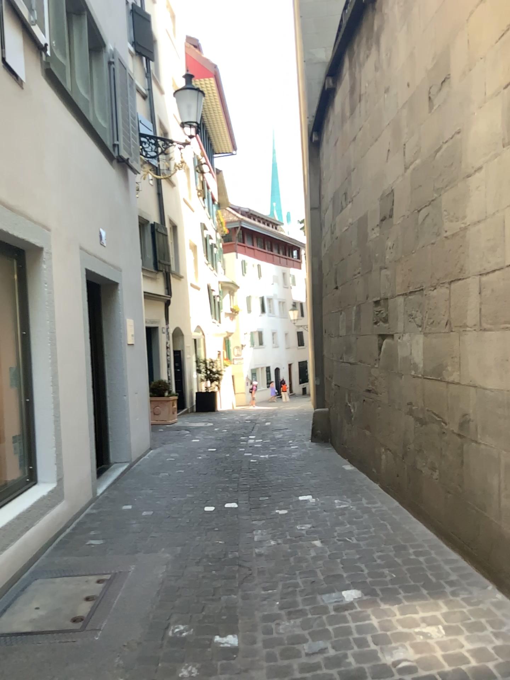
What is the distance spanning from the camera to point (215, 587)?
10.2ft

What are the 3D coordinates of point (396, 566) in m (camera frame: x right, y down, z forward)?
(0.79, 1.29, 3.20)

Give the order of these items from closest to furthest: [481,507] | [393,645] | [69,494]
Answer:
1. [393,645]
2. [481,507]
3. [69,494]

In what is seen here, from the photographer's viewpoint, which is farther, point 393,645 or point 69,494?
point 69,494

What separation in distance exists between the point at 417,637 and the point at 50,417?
2811 mm

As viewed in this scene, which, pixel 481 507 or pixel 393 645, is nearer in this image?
pixel 393 645

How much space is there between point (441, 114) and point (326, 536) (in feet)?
9.17

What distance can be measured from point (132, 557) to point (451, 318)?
2441 mm

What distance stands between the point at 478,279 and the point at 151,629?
237 centimetres

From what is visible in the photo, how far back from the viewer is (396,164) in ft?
14.3

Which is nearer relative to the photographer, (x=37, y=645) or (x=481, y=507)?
(x=37, y=645)

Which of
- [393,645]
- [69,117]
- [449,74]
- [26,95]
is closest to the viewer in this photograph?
[393,645]

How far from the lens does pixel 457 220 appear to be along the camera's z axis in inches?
126

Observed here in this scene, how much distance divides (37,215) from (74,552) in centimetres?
226

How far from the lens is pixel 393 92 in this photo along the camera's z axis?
4.45 metres

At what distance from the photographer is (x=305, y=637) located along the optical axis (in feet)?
8.26

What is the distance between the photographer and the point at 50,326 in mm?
4117

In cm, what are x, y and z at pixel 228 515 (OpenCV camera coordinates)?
(-22, 139, 443)

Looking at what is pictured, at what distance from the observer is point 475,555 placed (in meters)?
3.04

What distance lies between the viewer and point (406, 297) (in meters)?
4.18

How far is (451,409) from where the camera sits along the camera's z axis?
3.32 m

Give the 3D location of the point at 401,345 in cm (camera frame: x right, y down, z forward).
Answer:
(111, 6, 433)

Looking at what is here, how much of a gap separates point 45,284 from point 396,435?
114 inches
